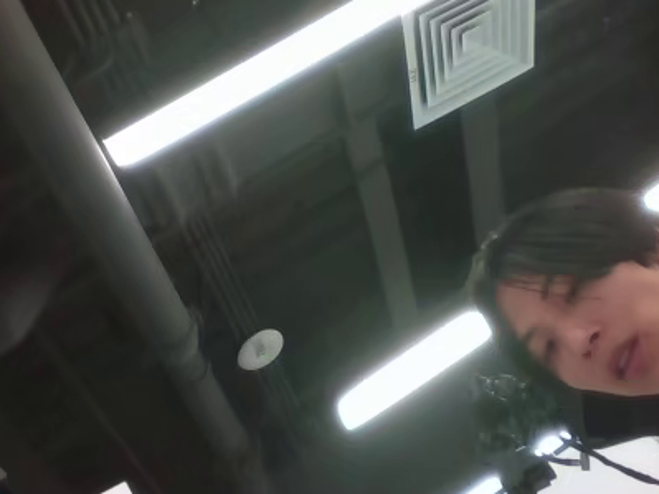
Prompt: Along the viewing direction, how far away is the spot at pixel (339,324)? Use a full sentence.
Response: The spot at pixel (339,324) appears at a camera distance of 4.98 m.

Prompt: Which object, the spot at pixel (443,109) or the spot at pixel (15,95), has more distance to the camera? Use a full sentence.
Response: Between the spot at pixel (443,109) and the spot at pixel (15,95), the object deeper in the scene is the spot at pixel (443,109).

Prompt: What depth would a depth sensor at the camera report for the spot at pixel (33,443)? Use a full sentence.
Response: The camera sees the spot at pixel (33,443) at a depth of 4.03 m.

Prompt: Quick sanity check: the spot at pixel (445,179) more than 2 m out from the camera? (Y/N)
Response: Y

Prompt: In this picture, how far from the camera is the spot at pixel (494,116)? Use a full sentence.
Response: Judging by eye, the spot at pixel (494,116) is 4.33 m from the camera.

Prompt: Compute the depth of the spot at pixel (246,121) in camera coordinates. Use a full sentence.
Response: From the lens, the spot at pixel (246,121) is about 3.59 m away.

Prompt: How far are the spot at pixel (15,95) and the spot at pixel (494,116) from each other? Use a full sentence.
Response: The spot at pixel (15,95) and the spot at pixel (494,116) are 2.35 m apart.

